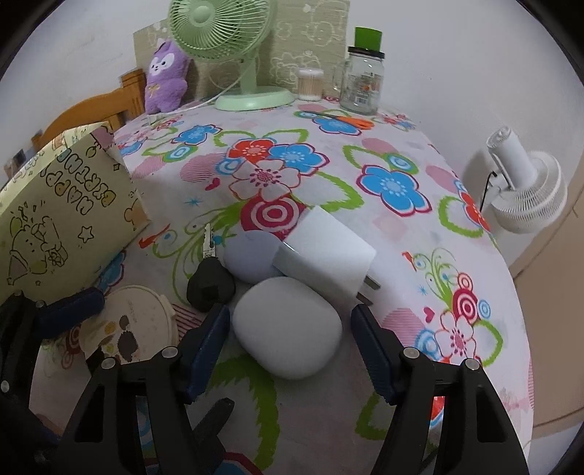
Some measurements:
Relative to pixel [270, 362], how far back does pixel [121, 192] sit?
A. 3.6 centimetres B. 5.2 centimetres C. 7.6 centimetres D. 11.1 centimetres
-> A.
